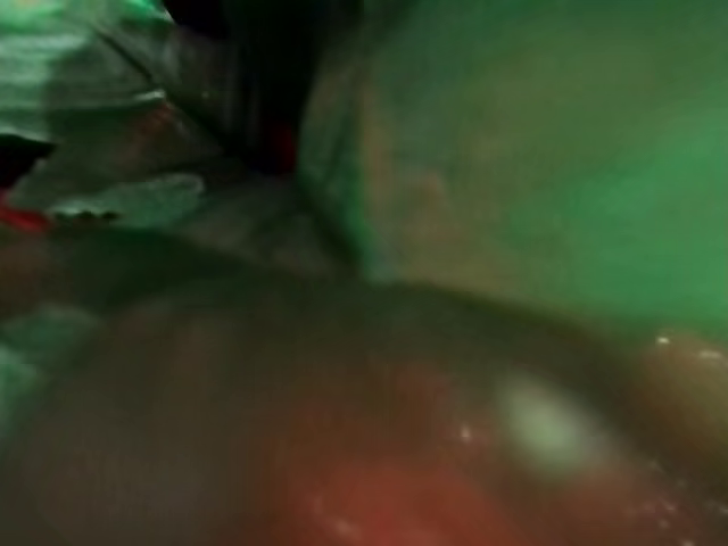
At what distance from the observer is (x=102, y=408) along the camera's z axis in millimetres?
60

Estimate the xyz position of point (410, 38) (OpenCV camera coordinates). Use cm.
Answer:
(0.7, -4.5, 6.4)

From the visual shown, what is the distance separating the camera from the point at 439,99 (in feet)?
0.21

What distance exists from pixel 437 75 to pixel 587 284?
0.05m

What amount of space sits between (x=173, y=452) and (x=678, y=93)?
0.291ft

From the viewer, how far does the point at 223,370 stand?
64 millimetres

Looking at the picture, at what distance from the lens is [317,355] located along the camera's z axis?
6.5 cm

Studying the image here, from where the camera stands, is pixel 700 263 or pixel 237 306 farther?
pixel 237 306

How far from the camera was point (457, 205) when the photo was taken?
0.07 metres

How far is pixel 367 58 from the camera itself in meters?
0.07

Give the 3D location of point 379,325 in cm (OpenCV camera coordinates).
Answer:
(0.1, 0.9, 6.8)

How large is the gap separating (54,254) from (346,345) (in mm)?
66

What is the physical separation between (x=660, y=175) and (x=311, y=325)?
64mm

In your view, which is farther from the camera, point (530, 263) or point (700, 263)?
point (530, 263)

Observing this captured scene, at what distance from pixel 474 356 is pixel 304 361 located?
33mm

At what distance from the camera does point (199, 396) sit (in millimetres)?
62

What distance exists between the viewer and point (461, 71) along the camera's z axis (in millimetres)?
61

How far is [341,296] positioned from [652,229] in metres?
0.06

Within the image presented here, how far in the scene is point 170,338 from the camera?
0.07 meters

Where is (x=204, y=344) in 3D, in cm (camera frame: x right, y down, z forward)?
(-3.4, 1.2, 6.8)

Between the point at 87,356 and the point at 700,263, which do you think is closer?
the point at 700,263
